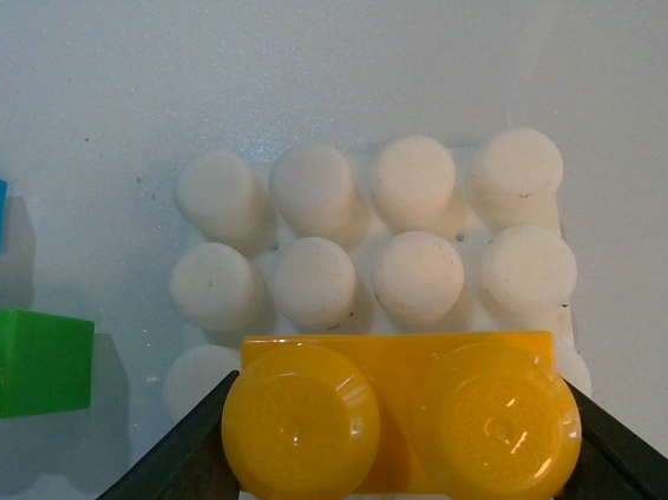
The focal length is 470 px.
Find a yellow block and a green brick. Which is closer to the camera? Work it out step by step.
Yellow block: pixel (397, 420), depth ≈ 8.4 cm
Green brick: pixel (32, 363), depth ≈ 13.7 cm
Compare the depths: 8.4 < 13.7
Answer: yellow block
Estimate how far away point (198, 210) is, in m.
0.15
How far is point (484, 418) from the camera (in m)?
0.07
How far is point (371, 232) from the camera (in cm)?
15.1
